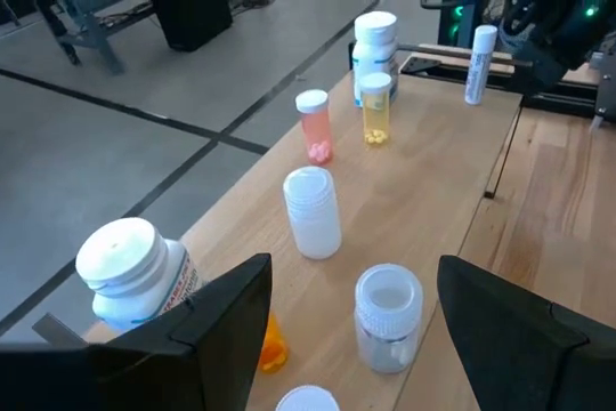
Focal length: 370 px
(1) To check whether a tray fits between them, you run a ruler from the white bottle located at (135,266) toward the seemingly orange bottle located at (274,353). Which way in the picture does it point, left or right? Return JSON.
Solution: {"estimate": "right"}
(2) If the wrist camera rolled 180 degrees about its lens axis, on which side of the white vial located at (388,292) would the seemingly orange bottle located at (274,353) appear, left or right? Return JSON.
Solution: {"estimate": "right"}
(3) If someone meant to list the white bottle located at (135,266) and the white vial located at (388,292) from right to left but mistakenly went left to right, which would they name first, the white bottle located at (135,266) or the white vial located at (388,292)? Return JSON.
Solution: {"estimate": "the white bottle"}
